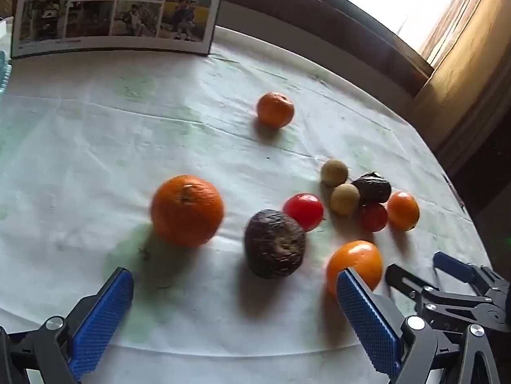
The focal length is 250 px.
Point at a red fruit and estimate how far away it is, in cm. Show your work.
Location: (303, 211)
Edge pixels: (291, 196), (320, 222)
Apparent size = sqrt((320 - 291)^2 + (222 - 196)^2) = 39 px
Actual size: about 2.7 cm
Depth = focal length * actual size / apparent size = 250 * 2.7 / 39 = 17.3 cm
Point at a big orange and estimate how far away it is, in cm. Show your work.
Location: (187, 211)
Edge pixels: (166, 242), (205, 180)
Apparent size = sqrt((205 - 166)^2 + (242 - 180)^2) = 73 px
Actual size: about 3.7 cm
Depth = focal length * actual size / apparent size = 250 * 3.7 / 73 = 12.7 cm
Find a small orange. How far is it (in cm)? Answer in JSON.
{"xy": [275, 110], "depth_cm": 23.4}
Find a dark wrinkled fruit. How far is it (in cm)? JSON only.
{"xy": [275, 244], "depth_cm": 13.3}
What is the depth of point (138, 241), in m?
0.13
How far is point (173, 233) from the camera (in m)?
0.12
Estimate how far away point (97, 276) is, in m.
0.11
